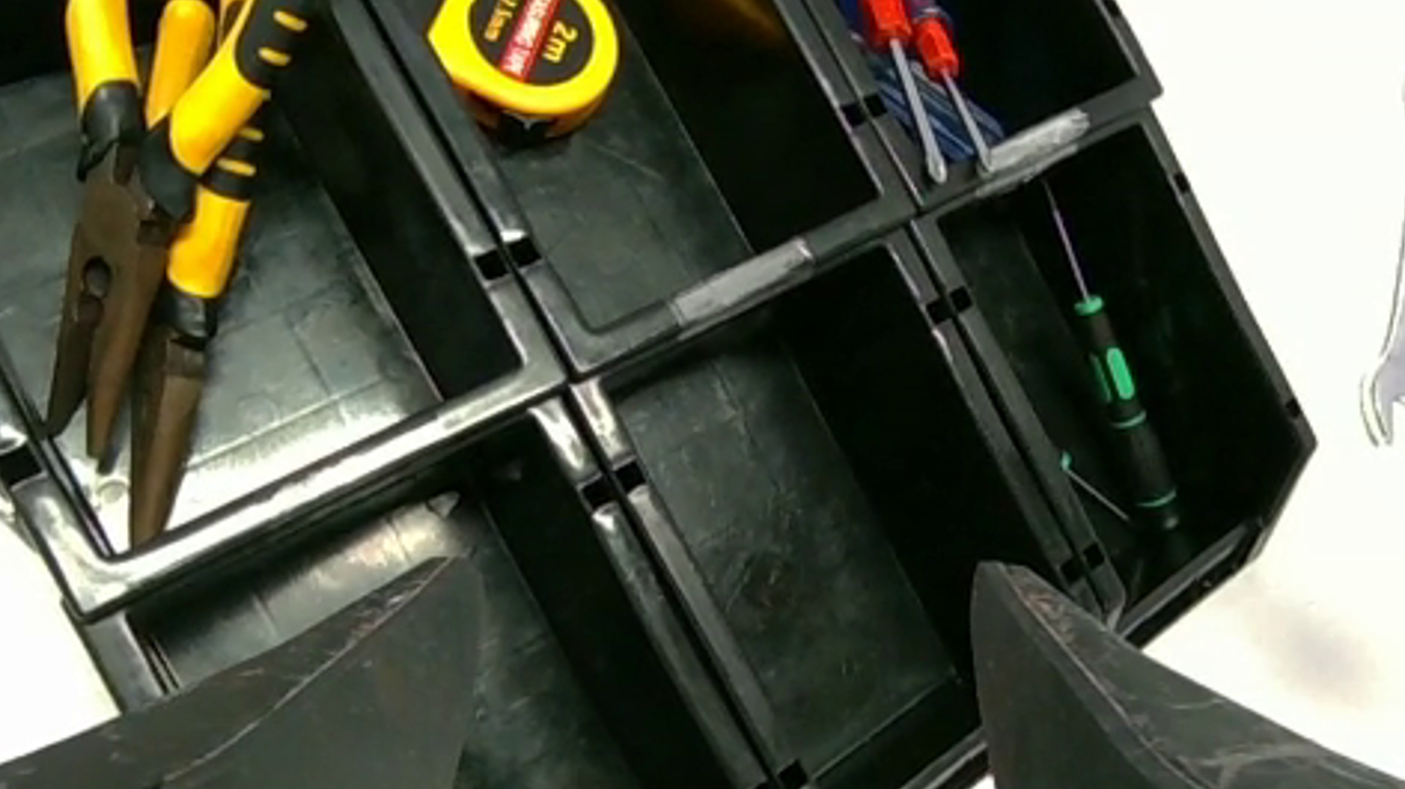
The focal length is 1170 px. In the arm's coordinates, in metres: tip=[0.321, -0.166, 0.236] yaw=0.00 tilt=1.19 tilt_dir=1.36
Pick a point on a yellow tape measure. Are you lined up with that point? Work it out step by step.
Yellow tape measure: at (522, 34)
Spot straight below the gripper: (398, 685)
Gap right in the picture ≈ 0.015 m
Gap up in the picture ≈ 0.200 m
Picture right, in the arm's axes = (cos(yaw), sin(yaw)) = (cos(0.00), sin(0.00)) = (1.000, 0.000)
Picture up, in the arm's axes = (-sin(yaw), cos(yaw)) = (0.000, 1.000)
Move = gap right × picture right + gap up × picture up = 0.015 × (1.000, 0.000) + 0.200 × (0.000, 1.000) = (0.015, 0.200) m
New position = tip + move = (0.321, -0.166) + (0.015, 0.200) = (0.336, 0.034) m
Distance to move = √(0.015² + 0.200²) = 0.201 m
Lined up (within 0.02 m)? 0.201 ≥ 0.02, so no
